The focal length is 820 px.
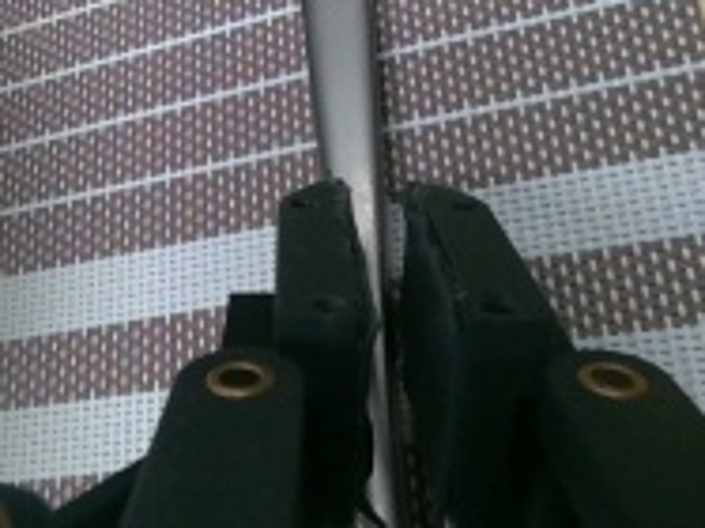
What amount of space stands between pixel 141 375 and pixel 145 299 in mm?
12

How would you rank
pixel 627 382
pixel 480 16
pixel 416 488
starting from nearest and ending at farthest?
pixel 627 382 → pixel 416 488 → pixel 480 16

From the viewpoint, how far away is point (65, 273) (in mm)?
136

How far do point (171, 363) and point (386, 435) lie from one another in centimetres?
4.5

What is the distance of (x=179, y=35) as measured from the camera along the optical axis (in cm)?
14.1

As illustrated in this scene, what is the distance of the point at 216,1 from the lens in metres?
0.140

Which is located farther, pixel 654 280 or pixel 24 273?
pixel 24 273

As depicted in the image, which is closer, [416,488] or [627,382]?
[627,382]

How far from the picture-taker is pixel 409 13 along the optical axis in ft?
0.420

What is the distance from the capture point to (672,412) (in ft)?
0.215

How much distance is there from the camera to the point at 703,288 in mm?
106

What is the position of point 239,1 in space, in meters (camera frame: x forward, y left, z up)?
(0.139, 0.020, 0.046)

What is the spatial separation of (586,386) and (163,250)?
0.080m

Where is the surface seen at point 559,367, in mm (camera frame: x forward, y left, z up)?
(71, -17, -9)

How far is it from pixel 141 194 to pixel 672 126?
0.082 metres

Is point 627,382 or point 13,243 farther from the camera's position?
point 13,243

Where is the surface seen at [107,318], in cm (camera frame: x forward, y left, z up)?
(13.1, 4.0, -0.9)

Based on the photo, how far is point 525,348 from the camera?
7.2 centimetres

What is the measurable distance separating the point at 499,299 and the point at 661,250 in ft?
0.145

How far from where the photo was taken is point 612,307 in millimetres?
109

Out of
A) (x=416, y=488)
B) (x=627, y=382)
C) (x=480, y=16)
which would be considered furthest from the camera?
(x=480, y=16)

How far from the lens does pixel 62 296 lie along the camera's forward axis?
0.442 feet
